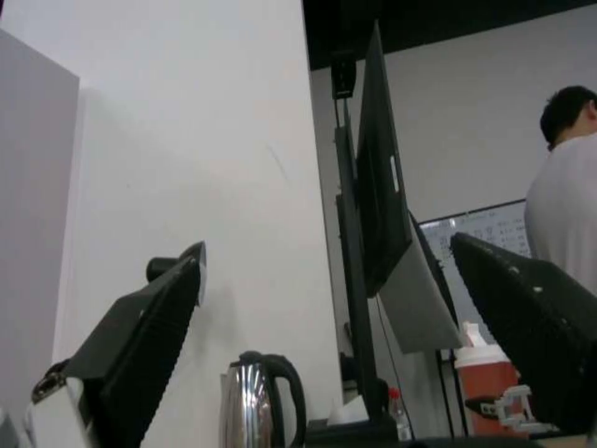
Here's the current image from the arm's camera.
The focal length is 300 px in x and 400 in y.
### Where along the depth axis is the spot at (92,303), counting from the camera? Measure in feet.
3 ft

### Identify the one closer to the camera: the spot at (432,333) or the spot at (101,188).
The spot at (101,188)

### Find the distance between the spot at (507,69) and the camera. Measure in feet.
11 ft

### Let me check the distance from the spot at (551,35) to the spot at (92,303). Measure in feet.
15 ft

